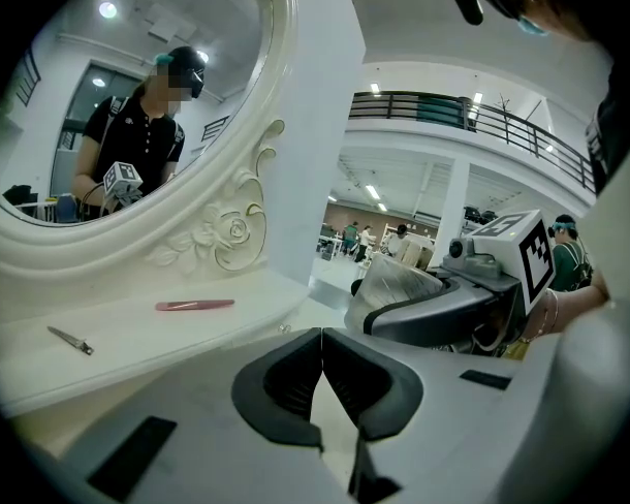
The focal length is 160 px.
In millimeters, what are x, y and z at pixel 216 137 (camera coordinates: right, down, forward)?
(-153, -177, 187)

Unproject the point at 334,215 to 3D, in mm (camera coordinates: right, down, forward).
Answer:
(565, -1090, 4530)

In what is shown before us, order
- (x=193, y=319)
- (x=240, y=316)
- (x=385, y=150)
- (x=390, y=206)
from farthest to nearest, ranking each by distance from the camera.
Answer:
(x=390, y=206), (x=385, y=150), (x=240, y=316), (x=193, y=319)

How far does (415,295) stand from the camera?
0.104m

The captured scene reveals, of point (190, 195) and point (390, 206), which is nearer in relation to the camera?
point (190, 195)

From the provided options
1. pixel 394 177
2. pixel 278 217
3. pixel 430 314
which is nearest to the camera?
pixel 430 314

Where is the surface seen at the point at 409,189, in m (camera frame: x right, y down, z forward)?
(2.396, -1.598, 3.453)

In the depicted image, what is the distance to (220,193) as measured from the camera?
0.709 ft

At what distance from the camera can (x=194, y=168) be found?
16.6cm

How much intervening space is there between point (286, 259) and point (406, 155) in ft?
8.816

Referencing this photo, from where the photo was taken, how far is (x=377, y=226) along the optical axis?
4.051m

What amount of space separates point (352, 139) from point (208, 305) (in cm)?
295.4

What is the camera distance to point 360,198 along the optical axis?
4.002m

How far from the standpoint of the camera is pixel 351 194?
3982 millimetres

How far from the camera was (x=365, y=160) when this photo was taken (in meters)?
2.916

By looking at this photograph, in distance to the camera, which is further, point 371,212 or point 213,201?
point 371,212

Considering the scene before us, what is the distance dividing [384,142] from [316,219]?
237.7 cm

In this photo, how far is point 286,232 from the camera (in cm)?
44.8

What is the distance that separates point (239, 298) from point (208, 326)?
0.245ft

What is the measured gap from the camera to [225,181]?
21.1 centimetres

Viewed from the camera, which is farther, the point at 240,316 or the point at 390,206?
the point at 390,206

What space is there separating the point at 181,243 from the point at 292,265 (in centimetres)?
37.0

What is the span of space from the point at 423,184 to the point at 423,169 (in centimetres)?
58.0
